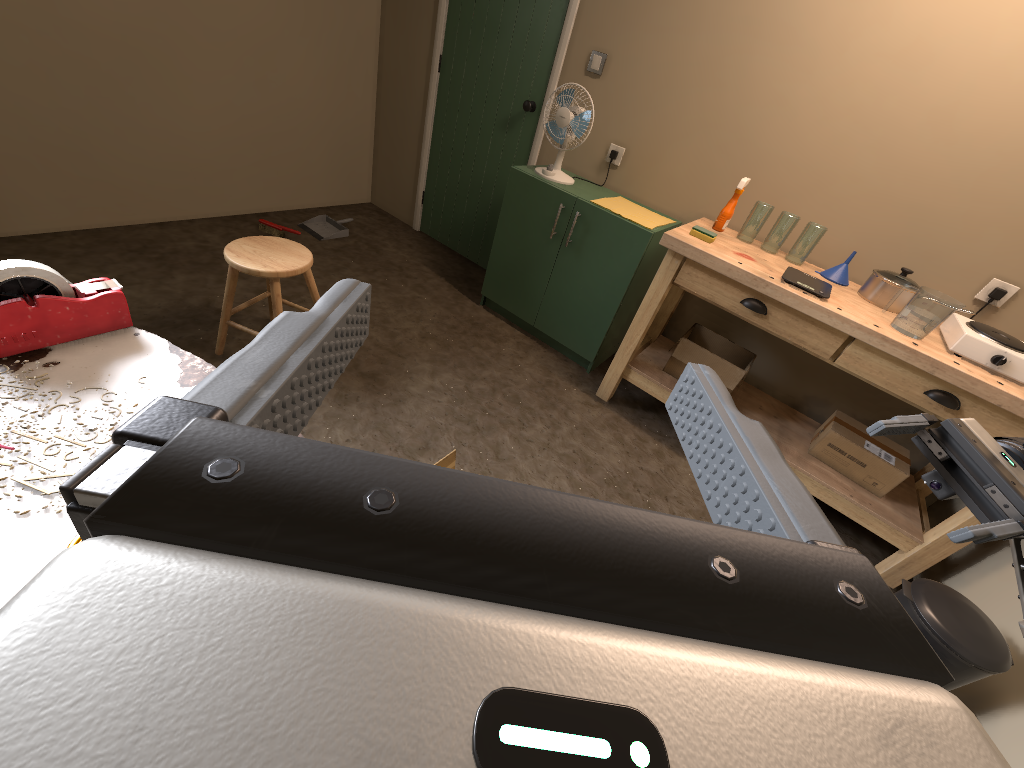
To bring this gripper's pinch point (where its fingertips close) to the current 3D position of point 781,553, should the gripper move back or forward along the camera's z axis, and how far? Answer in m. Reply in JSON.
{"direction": "back", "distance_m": 0.084}

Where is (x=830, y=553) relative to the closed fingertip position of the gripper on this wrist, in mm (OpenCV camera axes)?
(47, 41, -81)

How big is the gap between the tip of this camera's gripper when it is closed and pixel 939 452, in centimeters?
60.7

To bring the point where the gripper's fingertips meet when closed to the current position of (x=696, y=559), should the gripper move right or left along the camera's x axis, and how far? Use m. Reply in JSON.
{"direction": "right", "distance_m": 0.021}

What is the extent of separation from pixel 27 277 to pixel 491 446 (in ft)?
4.439

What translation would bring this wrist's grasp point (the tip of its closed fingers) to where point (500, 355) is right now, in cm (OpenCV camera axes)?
(-6.7, -13.8, 212.2)

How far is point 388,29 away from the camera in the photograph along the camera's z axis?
273.8 cm

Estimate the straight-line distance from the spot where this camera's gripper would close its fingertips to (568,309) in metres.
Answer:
2.155

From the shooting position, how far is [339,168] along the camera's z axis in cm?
308.1

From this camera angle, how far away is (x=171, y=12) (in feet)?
6.578

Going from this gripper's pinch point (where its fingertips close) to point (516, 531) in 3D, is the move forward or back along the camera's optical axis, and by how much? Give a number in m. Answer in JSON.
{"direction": "back", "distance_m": 0.092}

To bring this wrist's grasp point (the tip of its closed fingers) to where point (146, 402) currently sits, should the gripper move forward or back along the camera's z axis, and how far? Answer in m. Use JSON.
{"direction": "forward", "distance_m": 0.505}

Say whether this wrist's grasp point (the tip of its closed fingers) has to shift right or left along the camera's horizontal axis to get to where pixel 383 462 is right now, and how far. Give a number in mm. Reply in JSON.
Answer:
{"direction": "left", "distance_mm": 25}

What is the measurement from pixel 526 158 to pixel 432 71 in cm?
84.2

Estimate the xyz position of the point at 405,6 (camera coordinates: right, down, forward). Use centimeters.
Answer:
(-64.5, -228.5, 260.7)

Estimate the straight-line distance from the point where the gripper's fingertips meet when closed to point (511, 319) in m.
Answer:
2.440

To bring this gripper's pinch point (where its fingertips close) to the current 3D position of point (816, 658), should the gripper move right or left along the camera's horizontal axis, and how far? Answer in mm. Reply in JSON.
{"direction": "right", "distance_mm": 34}

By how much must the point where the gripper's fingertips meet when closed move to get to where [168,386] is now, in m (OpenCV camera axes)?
(-0.557, 0.017, 0.538)

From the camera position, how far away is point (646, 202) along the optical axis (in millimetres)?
2226

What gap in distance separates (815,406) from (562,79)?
82.65 inches
